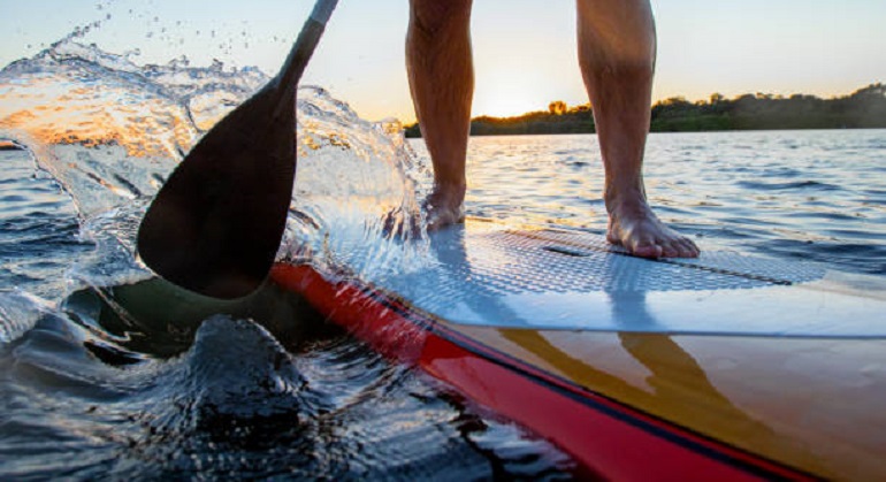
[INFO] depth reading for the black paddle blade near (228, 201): 1.82 m
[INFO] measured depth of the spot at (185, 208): 1.80 m
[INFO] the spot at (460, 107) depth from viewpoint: 2.66 m
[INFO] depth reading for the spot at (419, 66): 2.60 m
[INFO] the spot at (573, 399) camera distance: 1.35 m
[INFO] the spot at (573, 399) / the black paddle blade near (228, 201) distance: 0.79 m
